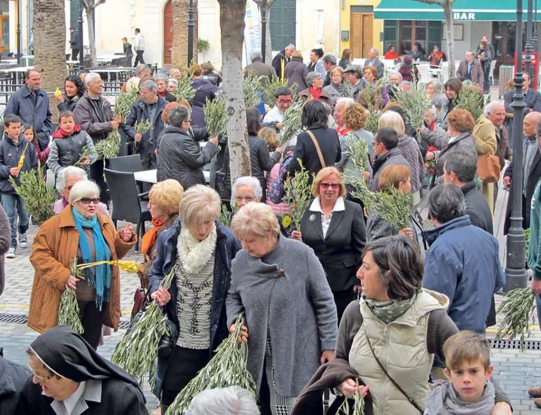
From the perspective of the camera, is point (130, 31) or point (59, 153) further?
point (130, 31)

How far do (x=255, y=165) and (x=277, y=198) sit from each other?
118 cm

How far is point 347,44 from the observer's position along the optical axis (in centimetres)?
4747

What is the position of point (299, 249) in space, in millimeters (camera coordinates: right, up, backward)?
(178, -253, -5945)

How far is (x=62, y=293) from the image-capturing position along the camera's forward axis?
7445 millimetres

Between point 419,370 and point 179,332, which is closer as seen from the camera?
point 419,370

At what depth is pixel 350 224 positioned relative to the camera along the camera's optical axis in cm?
761

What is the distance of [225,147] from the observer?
1105 cm

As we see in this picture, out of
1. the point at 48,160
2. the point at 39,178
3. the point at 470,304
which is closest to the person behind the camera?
the point at 470,304

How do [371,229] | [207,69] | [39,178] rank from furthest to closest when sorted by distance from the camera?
[207,69] → [39,178] → [371,229]

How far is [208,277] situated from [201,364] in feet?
1.83

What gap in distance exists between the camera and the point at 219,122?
10898 mm

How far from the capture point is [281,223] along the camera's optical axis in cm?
855

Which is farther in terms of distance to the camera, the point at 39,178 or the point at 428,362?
the point at 39,178

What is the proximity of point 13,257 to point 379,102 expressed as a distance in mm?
6146

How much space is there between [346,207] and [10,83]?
23785 mm

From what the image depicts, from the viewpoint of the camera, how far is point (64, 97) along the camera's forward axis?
1789cm

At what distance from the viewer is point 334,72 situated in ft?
57.9

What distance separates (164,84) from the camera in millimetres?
15312

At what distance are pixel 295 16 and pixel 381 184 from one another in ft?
134

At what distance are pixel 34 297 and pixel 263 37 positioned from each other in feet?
55.5

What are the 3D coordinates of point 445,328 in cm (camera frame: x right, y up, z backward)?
(86, -60, -485)

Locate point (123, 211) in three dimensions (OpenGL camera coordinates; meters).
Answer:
(-1.89, -0.05, -12.58)
